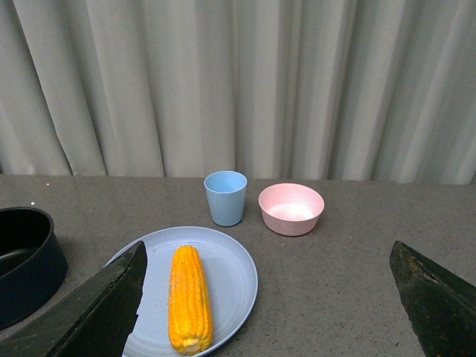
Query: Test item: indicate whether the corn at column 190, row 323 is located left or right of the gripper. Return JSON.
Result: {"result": "left"}
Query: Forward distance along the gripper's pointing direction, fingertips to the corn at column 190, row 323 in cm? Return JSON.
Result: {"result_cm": 12.8}
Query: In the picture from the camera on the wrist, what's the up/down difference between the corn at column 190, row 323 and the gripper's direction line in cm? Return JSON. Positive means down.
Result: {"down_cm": 23.0}
